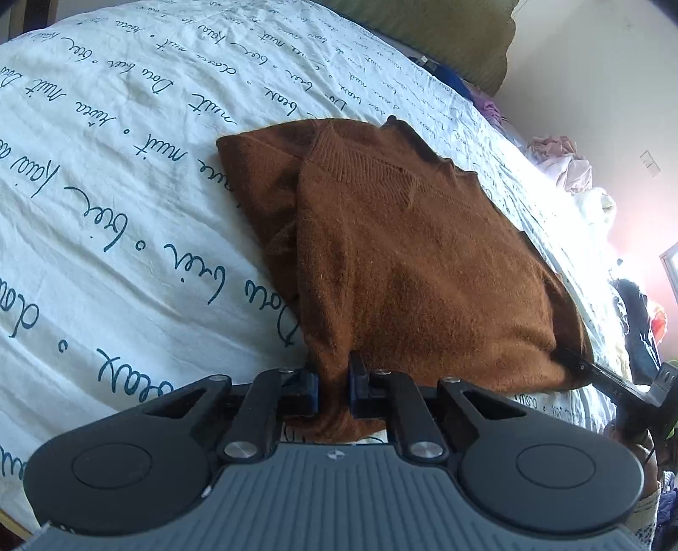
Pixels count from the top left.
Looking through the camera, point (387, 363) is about 0.153 m away.
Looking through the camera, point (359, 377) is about 0.110 m away.
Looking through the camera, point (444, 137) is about 0.458 m away.
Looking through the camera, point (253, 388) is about 0.087 m away.
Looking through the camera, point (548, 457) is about 0.050 m away.
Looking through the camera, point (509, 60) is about 1.558 m away.
